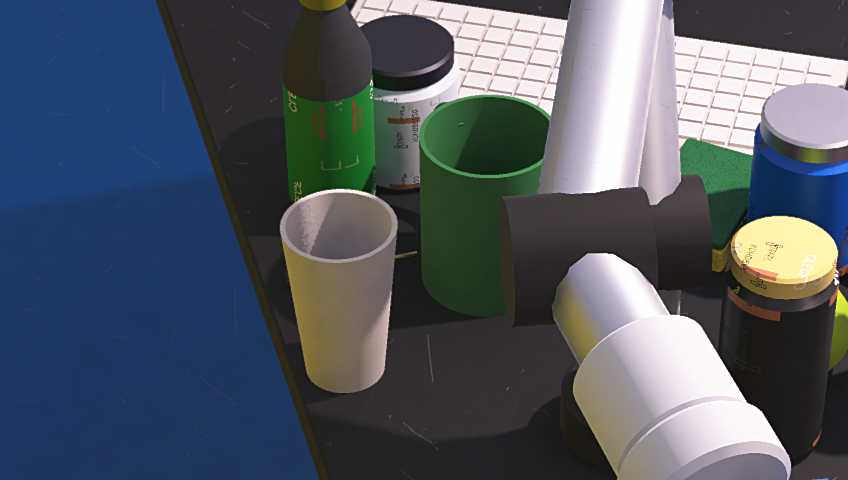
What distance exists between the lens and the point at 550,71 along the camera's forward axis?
5.596 feet

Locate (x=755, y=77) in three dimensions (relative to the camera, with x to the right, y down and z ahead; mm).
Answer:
(229, -112, 1691)

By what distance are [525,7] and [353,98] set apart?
302 millimetres

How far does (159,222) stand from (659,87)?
136.6cm

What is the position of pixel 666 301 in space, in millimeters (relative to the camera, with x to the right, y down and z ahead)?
(135, 34, 1357)

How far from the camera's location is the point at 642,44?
1255mm

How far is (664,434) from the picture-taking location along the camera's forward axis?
1.07 m

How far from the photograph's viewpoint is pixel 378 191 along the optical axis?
1625mm

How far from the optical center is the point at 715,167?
5.249ft

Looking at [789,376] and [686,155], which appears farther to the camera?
[686,155]

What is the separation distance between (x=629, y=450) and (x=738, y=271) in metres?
0.28

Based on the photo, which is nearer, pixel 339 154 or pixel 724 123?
pixel 339 154

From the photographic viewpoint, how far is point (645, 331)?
1109 millimetres

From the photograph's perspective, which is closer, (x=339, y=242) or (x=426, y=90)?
(x=339, y=242)

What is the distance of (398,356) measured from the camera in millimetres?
1498

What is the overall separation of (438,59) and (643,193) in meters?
0.42

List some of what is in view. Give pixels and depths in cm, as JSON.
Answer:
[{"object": "mug", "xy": [474, 199], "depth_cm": 146.7}, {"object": "cup", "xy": [341, 288], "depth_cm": 140.9}]

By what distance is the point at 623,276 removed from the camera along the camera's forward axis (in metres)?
1.15
